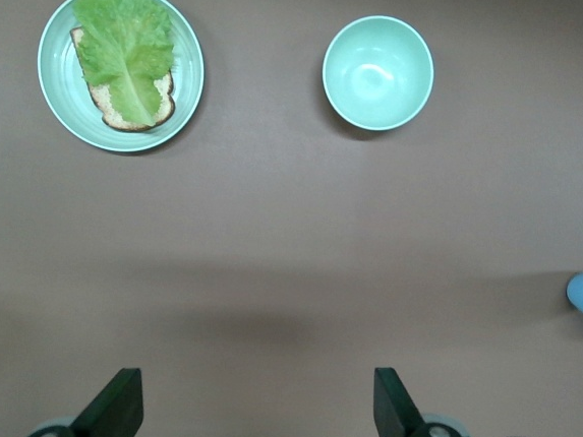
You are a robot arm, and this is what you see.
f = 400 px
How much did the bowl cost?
I can't tell the bowl's price from the photo.

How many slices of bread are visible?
There is one slice of bread visible.

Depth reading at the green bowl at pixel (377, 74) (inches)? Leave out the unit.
20.4

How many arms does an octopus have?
Eight arms.

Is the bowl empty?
Yes, it's empty.

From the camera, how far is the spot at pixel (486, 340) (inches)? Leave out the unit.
22.8

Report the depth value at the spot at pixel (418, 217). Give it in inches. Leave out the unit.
21.8

